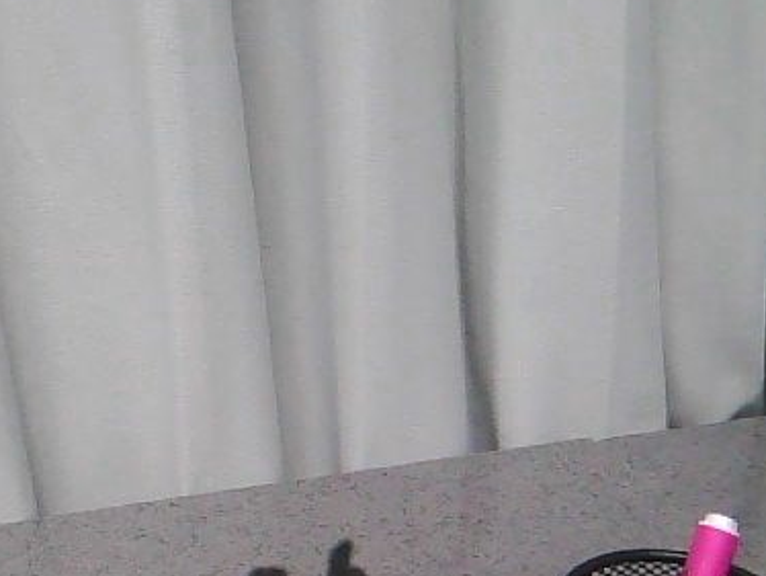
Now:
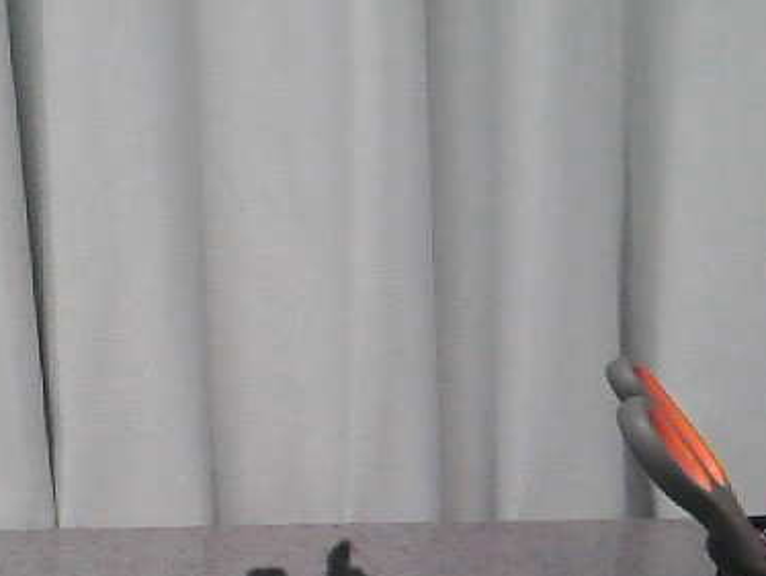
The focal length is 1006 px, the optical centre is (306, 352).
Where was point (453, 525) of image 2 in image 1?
[296, 485]
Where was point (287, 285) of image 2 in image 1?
[93, 249]
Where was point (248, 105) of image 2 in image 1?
[23, 39]
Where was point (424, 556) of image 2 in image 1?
[268, 535]
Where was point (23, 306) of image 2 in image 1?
out of view
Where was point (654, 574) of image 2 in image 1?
[499, 534]
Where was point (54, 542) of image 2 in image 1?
out of view
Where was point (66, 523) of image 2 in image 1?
out of view
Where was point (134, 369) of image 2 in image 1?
out of view
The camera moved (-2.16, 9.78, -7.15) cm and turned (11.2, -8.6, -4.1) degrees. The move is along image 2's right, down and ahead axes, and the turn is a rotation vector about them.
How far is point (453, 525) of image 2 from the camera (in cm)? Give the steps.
Match in image 1: (296, 485)
Lens distortion: small
Corrected for the turn = (296, 485) rotated by (-11.2, 8.6, 4.1) degrees = (434, 700)
Shift in y = 700 - 525 = 175 px
Pixels from centre = 700 - 352 = 348 px
Depth = (focal length * move down - pixels from centre * move ahead) / shift = (1006 * 9.78 - 348 * (-7.15)) / 175 = (9838.68 - (-2488.2)) / 175 = 12326.88 / 175 = 70.4 cm
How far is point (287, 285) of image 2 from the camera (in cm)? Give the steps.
Match in image 1: (93, 249)
Lens distortion: small
Corrected for the turn = (93, 249) rotated by (-11.2, 8.6, 4.1) degrees = (248, 437)
Shift in y = 437 - 285 = 152 px
Pixels from centre = 437 - 352 = 85 px
Depth = (focal length * move down - pixels from centre * move ahead) / shift = (1006 * 9.78 - 85 * (-7.15)) / 152 = (9838.68 - (-607.75)) / 152 = 10446.43 / 152 = 68.7 cm
